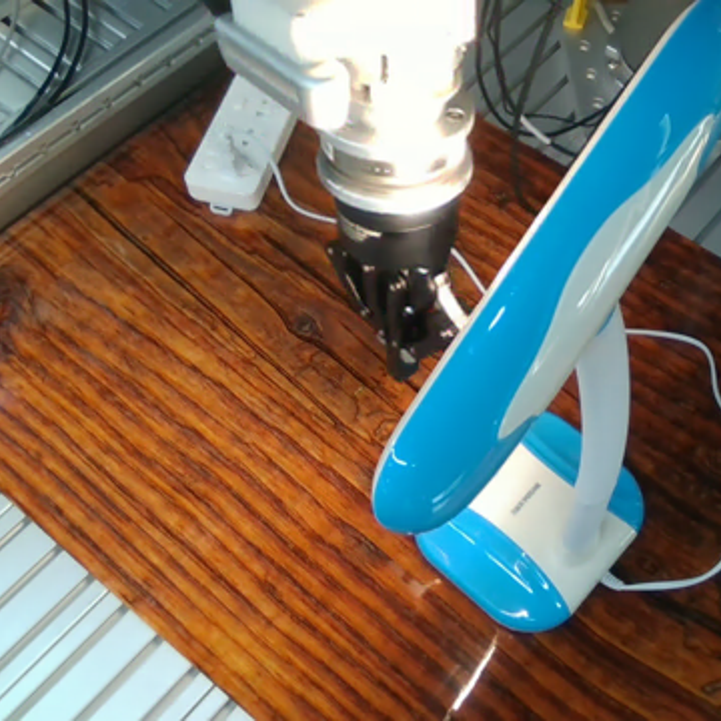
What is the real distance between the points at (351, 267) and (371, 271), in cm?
4.1
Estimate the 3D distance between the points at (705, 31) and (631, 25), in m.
0.093
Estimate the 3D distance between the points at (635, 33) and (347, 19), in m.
0.598
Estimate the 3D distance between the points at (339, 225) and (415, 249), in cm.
4.9
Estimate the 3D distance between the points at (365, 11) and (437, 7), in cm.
3.5
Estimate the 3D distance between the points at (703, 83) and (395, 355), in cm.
50.1
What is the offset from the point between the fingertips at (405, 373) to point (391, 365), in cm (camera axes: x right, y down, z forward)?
-0.8, -0.6, -1.5
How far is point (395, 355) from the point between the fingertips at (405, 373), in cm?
3.0
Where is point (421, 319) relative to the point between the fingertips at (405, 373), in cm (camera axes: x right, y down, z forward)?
1.5, -3.6, -4.9
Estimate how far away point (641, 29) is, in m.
0.951
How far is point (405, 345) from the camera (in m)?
0.612
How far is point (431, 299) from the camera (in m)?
0.562
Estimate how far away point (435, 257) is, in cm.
54.5
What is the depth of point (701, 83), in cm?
93.8
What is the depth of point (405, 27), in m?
0.438
